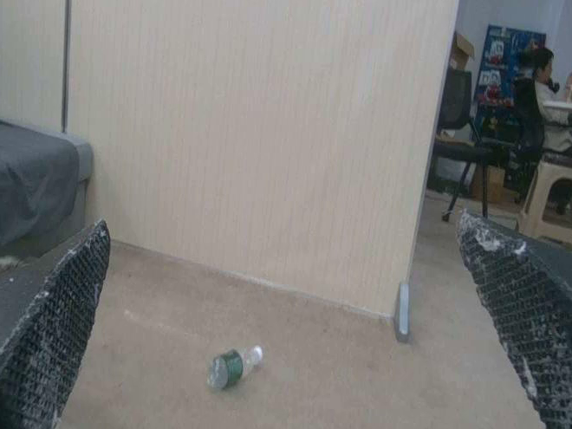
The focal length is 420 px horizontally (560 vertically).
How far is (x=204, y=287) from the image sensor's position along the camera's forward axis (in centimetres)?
142.3

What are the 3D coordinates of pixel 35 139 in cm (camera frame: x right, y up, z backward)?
(-82.9, 18.5, -133.6)

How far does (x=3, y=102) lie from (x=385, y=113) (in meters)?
1.402

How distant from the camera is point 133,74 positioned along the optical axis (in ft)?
4.756

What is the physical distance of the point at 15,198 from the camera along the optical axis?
112.5 centimetres

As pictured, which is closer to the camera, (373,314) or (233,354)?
(233,354)

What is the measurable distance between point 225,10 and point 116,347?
2.801ft

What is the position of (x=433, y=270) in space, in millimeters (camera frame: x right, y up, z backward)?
(735, -215, -2192)

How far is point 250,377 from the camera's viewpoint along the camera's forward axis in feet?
3.482

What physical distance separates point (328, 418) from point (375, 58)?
822 millimetres

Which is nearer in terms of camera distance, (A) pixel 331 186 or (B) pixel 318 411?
(B) pixel 318 411

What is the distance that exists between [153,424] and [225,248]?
0.754 metres

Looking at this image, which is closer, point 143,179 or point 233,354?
point 233,354

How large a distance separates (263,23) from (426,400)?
3.176ft

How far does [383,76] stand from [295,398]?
0.787 m

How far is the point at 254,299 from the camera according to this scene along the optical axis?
56.45 inches

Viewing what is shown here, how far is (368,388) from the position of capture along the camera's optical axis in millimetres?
1147

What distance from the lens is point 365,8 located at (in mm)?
1321

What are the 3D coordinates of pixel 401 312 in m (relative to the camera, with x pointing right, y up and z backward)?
(0.391, -0.253, -1.483)

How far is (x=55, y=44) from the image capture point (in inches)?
57.45

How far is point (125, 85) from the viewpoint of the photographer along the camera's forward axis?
146.2 centimetres
